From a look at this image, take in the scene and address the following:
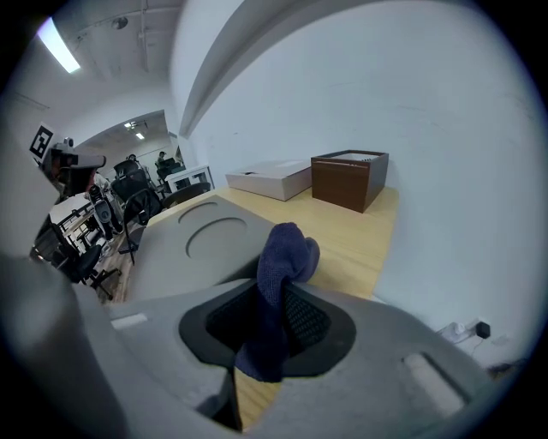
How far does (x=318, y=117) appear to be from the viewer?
366 millimetres

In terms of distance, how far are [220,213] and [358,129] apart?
1.411ft

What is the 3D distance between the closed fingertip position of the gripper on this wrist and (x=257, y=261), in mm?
16

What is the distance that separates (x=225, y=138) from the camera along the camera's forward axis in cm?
92.3

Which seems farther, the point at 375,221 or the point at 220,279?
the point at 375,221

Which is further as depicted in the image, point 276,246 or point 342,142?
point 342,142

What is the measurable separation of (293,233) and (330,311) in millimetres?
65

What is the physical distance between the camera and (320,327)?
57 mm

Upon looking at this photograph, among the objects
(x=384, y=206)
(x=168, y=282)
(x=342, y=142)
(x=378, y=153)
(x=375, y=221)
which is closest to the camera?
(x=168, y=282)

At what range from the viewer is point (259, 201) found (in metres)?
0.345

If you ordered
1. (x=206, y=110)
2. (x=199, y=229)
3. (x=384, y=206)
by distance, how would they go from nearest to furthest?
(x=199, y=229)
(x=384, y=206)
(x=206, y=110)

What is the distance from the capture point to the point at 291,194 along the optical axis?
0.322 meters

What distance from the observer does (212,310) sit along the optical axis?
57mm

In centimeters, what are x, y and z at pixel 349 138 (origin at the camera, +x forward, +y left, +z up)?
(32.7, -24.1, 24.2)

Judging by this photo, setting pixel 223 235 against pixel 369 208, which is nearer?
pixel 223 235

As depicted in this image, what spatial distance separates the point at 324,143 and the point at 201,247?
1.548 feet

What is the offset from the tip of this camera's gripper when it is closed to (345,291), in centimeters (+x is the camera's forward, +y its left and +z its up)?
(0.7, -8.4, -2.5)

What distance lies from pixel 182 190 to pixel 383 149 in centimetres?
132.3

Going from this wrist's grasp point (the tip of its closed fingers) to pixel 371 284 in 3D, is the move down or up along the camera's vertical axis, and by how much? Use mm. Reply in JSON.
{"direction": "down", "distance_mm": 21}

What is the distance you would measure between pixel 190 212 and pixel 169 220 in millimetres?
46

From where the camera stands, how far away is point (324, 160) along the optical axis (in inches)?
9.46

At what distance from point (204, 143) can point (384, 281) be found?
6.184ft

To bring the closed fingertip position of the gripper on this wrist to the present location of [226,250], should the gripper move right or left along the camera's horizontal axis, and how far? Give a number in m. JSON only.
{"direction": "left", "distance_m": 0.040}

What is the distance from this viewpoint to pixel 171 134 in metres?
2.050

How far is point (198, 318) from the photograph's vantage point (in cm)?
4.8

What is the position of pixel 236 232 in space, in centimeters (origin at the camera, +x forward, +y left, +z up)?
(15.4, 4.2, -1.9)

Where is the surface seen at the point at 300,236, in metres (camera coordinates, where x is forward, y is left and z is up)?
(0.110, -0.025, -0.017)
